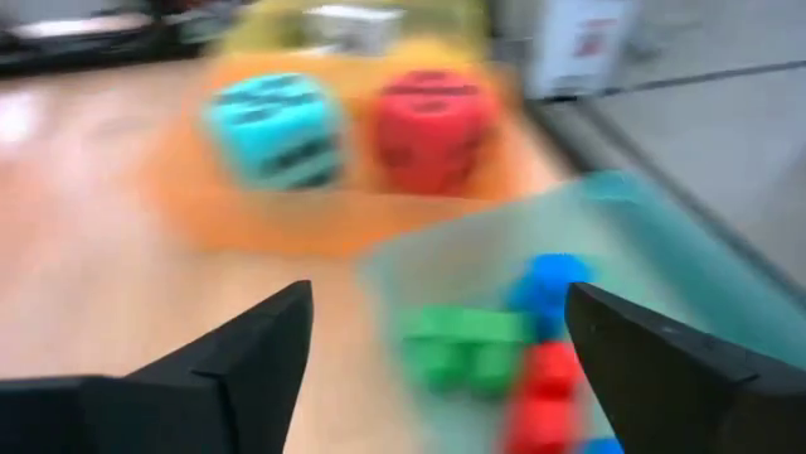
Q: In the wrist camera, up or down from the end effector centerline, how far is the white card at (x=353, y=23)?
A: 11.0 cm up.
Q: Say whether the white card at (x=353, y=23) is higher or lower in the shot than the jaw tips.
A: Higher.
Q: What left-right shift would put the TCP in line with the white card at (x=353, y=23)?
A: 6.8 cm to the left.
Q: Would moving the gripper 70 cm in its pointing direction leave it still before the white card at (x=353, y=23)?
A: No.
